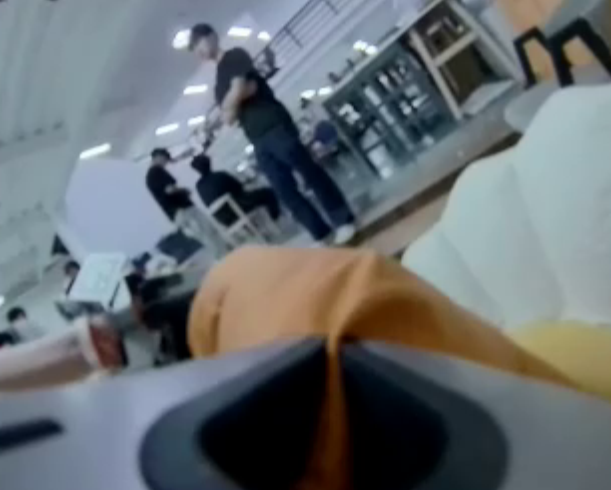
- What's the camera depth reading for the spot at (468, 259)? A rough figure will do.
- 0.6 m
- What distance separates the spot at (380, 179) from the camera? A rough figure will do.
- 2.1 m
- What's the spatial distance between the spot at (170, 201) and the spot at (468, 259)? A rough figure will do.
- 3.1 m
